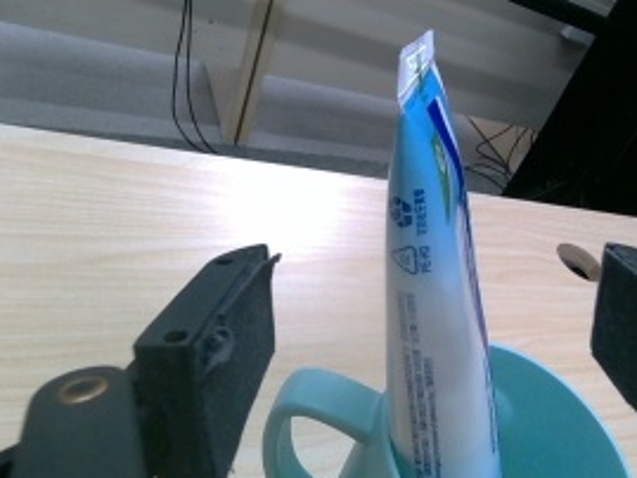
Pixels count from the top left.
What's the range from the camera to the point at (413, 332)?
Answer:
0.11m.
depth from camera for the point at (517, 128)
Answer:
2.16m.
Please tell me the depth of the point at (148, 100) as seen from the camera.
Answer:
1.65m.
